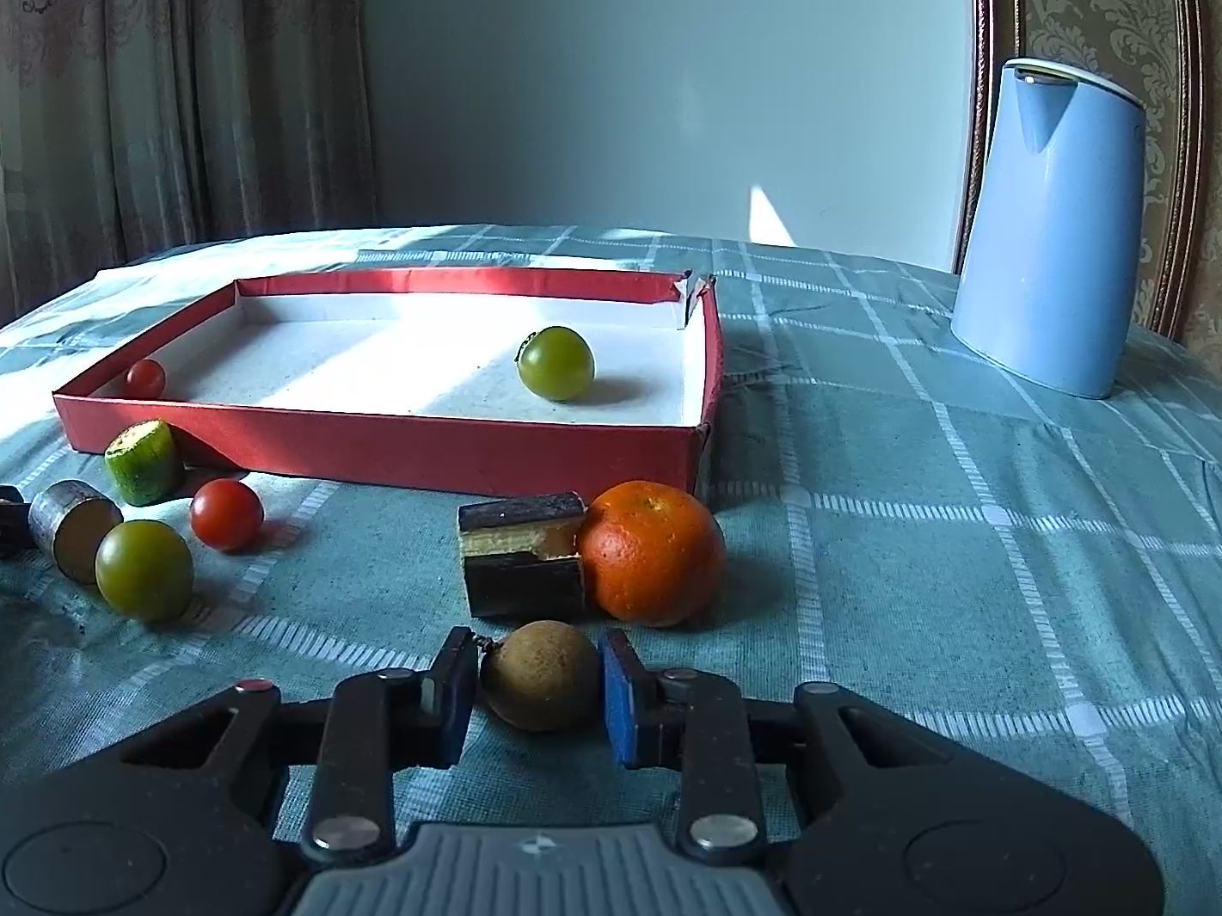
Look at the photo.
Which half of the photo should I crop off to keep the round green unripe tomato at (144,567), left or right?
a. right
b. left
a
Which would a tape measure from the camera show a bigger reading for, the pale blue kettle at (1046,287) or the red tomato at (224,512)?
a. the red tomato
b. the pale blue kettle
b
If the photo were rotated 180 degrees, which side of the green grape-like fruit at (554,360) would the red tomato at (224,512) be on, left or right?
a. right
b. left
a
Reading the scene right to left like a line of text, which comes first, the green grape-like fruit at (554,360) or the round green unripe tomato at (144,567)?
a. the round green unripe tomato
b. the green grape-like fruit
b
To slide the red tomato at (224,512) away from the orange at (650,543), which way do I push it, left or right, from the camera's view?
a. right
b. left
b
